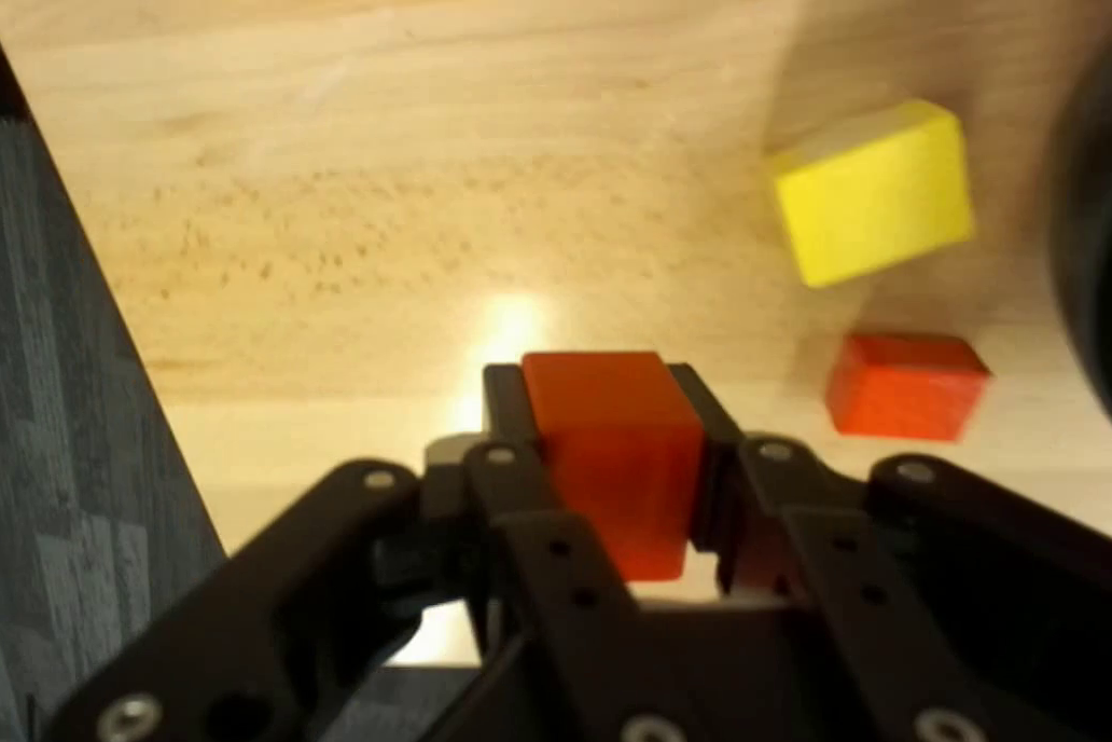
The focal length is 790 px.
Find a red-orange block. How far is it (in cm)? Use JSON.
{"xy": [906, 386], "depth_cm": 23.8}
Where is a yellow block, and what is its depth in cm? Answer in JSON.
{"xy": [873, 190], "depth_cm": 18.9}
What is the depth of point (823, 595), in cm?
8.6
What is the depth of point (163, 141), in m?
0.23
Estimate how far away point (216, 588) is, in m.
0.09
